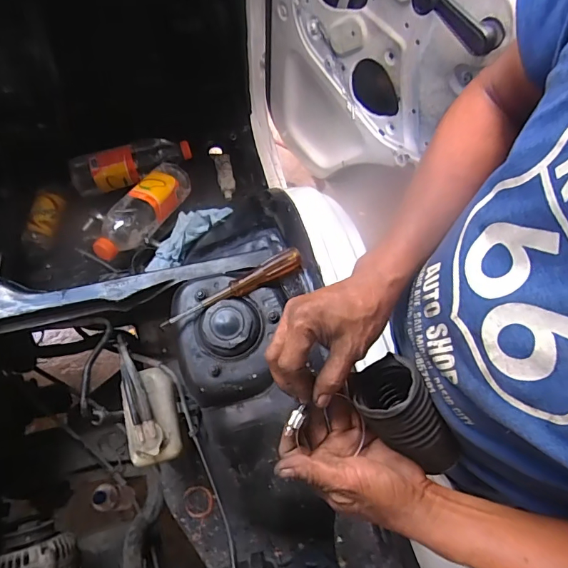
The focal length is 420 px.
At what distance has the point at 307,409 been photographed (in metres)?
0.398

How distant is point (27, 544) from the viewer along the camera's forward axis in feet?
1.825

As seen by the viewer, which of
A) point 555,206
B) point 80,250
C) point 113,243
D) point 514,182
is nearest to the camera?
point 555,206

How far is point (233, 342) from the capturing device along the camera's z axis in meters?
0.553

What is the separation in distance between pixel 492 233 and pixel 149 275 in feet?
1.448

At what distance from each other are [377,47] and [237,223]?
1.093 ft

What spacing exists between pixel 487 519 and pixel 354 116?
61.8 centimetres

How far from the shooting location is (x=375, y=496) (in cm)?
35.4

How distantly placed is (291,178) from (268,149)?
652 mm

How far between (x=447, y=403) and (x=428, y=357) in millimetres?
42

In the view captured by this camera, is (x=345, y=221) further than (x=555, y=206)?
Yes

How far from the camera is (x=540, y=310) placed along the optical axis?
26.9cm

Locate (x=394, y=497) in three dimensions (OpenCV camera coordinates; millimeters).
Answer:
(93, 179, 355)

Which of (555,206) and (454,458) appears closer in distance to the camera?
(555,206)

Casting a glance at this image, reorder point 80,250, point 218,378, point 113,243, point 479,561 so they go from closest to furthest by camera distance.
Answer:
point 479,561, point 218,378, point 113,243, point 80,250

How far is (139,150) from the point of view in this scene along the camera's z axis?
2.954 ft

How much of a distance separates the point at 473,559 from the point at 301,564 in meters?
0.396

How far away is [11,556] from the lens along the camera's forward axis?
1.731 ft

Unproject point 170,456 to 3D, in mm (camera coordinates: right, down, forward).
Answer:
(-159, 240, 590)

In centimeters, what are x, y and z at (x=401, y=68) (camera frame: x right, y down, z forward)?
(16.8, -30.8, 60.7)

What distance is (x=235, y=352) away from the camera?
0.556 meters

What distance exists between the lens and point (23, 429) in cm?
85.3
